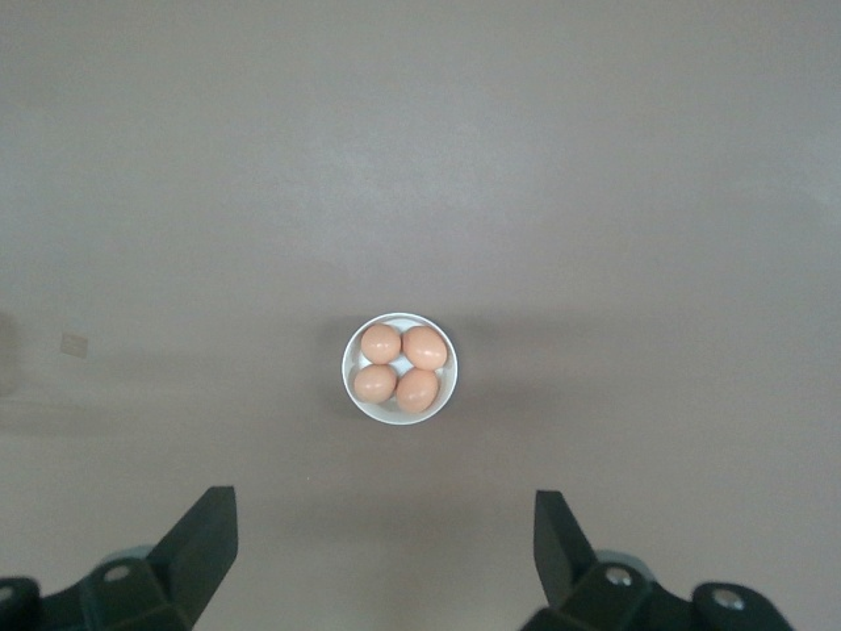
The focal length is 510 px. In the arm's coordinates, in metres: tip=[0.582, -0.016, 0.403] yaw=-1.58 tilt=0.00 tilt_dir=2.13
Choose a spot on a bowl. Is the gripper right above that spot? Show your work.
Bowl: at (386, 413)
Spot straight below the gripper: (411, 332)
Error right in the picture ≈ -0.026 m
Error up in the picture ≈ -0.084 m
Picture right, in the arm's axes = (cos(yaw), sin(yaw)) = (cos(-1.58), sin(-1.58)) = (-0.009, -1.000)
Picture up, in the arm's axes = (-sin(yaw), cos(yaw)) = (1.000, -0.009)
Move = error right × picture right + error up × picture up = -0.026 × (-0.009, -1.000) + (-0.084) × (1.000, -0.009) = (-0.084, 0.027) m
New position = tip + move = (0.582, -0.016) + (-0.084, 0.027) = (0.498, 0.011) m
Distance to move = √((-0.084)² + 0.027²) = 0.088 m
Lined up (within 0.02 m)? 0.088 ≥ 0.02, so no
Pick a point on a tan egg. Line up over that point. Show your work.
Tan egg: at (418, 384)
Spot straight below the gripper: (411, 332)
Error right in the picture ≈ 0.007 m
Error up in the picture ≈ -0.053 m
Picture right, in the arm's axes = (cos(yaw), sin(yaw)) = (cos(-1.58), sin(-1.58)) = (-0.009, -1.000)
Picture up, in the arm's axes = (-sin(yaw), cos(yaw)) = (1.000, -0.009)
Move = error right × picture right + error up × picture up = 0.007 × (-0.009, -1.000) + (-0.053) × (1.000, -0.009) = (-0.053, -0.007) m
New position = tip + move = (0.582, -0.016) + (-0.053, -0.007) = (0.529, -0.023) m
Distance to move = √((-0.053)² + (-0.007)²) = 0.053 m
Lined up already (within 0.02 m)? 0.053 ≥ 0.02, so no
